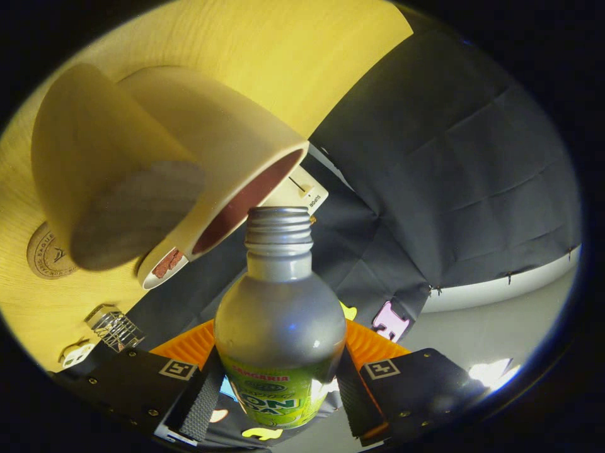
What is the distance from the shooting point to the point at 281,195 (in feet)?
1.39

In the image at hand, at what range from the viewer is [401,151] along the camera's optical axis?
775 millimetres

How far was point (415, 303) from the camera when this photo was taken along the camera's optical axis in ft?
3.66

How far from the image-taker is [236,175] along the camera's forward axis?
0.05 m

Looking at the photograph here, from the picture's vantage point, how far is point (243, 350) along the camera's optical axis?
7.0 cm

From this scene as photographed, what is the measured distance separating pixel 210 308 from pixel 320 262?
0.47 m

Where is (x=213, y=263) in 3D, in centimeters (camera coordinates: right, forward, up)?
(-29.2, 63.1, -14.3)

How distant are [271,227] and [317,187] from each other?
407 millimetres

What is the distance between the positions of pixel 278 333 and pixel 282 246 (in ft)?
0.13

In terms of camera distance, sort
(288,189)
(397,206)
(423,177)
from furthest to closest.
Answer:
1. (397,206)
2. (423,177)
3. (288,189)

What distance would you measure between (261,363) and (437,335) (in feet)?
11.04

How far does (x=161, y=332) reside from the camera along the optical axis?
1.542ft

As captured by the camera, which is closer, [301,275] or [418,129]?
[301,275]

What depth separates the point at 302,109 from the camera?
372mm

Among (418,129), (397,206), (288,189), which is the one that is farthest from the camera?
(397,206)

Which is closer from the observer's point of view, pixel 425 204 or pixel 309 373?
pixel 309 373

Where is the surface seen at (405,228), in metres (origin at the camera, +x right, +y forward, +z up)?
(0.565, 1.031, -0.008)

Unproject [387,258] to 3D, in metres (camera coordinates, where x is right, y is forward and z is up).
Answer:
(0.463, 1.035, -0.189)

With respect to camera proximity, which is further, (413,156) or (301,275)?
(413,156)

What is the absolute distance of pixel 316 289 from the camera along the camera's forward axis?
0.09 meters

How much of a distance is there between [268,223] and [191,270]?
0.64 metres

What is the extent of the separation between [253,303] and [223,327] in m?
0.02

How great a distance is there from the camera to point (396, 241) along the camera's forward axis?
1106 mm
